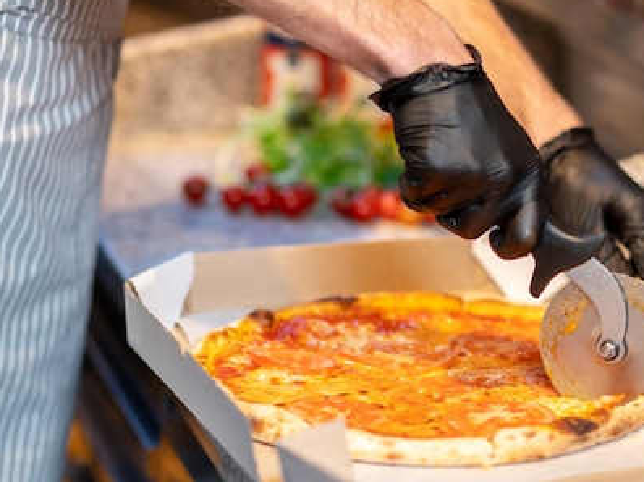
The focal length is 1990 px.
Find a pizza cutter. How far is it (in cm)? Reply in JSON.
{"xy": [604, 325], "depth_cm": 126.2}
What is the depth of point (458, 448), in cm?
116.1
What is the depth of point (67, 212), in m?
1.51
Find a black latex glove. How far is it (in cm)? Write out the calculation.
Pixel: (466, 156)
Endpoints: (413, 73), (529, 251)
Apparent span = √((529 − 413)² + (251 − 73)²) = 212 px
Real span ≈ 13.0 cm
Depth = focal length × real span / apparent span = 1990 × 13.0 / 212 = 122.0 cm
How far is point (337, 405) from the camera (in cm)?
124.7
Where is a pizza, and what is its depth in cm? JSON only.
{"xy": [410, 379], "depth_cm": 131.7}
